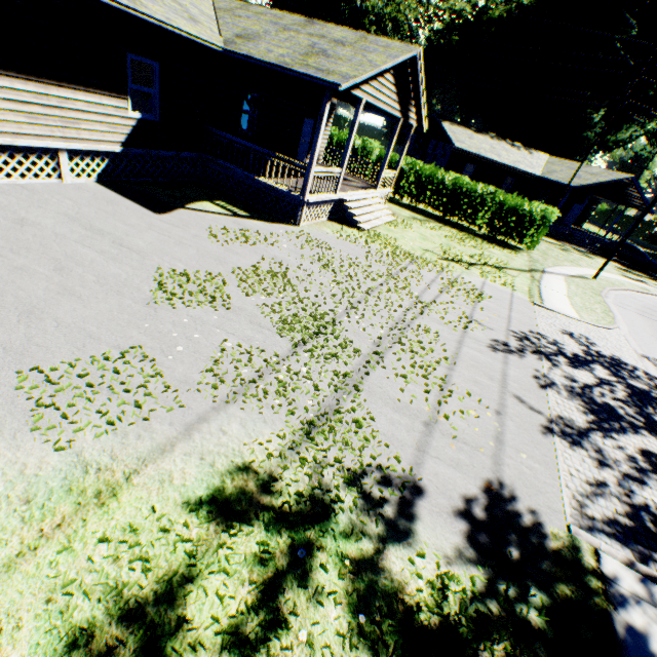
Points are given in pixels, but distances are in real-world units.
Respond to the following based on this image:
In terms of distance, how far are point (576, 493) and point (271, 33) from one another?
16136mm

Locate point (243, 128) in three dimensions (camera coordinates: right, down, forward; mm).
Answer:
(-5833, -13752, 22625)

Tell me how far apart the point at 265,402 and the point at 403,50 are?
1392cm

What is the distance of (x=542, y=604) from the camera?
142 inches

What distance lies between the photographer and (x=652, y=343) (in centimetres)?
1263

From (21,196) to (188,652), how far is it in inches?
405

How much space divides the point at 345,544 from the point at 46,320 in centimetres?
532

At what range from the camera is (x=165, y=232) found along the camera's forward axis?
8.72 metres

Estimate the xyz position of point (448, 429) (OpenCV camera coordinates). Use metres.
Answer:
(2.01, 1.70, 5.52)

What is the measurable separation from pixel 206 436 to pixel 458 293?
378 inches

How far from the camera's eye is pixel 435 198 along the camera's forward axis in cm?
2230

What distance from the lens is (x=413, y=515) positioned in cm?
407

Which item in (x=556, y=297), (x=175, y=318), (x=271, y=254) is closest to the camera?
(x=175, y=318)

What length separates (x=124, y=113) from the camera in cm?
1000

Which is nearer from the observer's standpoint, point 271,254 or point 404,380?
point 404,380

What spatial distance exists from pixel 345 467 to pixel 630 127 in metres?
59.6

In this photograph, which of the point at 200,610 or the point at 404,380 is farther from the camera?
the point at 404,380

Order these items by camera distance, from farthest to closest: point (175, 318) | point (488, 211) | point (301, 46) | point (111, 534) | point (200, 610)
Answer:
point (488, 211) → point (301, 46) → point (175, 318) → point (111, 534) → point (200, 610)

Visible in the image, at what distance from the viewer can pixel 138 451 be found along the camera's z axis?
3.78m

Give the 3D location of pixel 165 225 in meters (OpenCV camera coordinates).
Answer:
(-4.50, -2.86, 9.09)

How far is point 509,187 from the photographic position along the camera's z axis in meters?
33.8

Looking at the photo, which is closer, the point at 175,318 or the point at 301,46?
the point at 175,318

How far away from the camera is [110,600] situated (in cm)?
271
